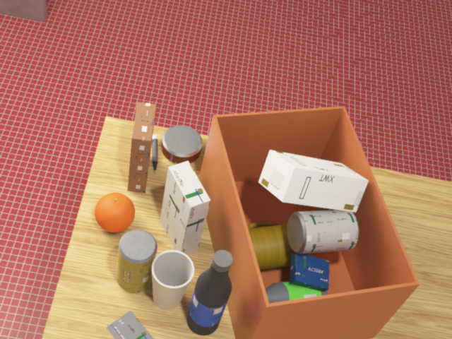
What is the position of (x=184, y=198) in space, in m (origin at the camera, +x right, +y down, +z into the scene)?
(-0.071, 0.049, 1.164)

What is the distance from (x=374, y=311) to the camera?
114.6 cm

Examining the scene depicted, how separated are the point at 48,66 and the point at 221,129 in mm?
1549

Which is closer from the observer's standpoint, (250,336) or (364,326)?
(250,336)

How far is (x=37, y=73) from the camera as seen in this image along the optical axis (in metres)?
2.586

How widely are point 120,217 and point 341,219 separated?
0.404 m

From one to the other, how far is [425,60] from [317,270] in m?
2.036

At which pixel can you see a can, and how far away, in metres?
[135, 260], 1.141 metres

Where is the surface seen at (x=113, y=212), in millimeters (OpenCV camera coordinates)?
(-208, 80, 1254)

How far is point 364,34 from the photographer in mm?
3031

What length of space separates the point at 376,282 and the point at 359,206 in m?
0.143

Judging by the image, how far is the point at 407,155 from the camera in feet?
8.678

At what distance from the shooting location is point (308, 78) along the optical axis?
2.810 metres

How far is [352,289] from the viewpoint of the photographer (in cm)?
131.3

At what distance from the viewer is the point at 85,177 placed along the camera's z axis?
234.0 centimetres

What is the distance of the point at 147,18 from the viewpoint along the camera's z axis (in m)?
2.864

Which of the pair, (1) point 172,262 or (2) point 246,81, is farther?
(2) point 246,81

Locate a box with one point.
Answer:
[309,272]

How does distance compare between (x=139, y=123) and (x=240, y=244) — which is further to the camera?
(x=139, y=123)
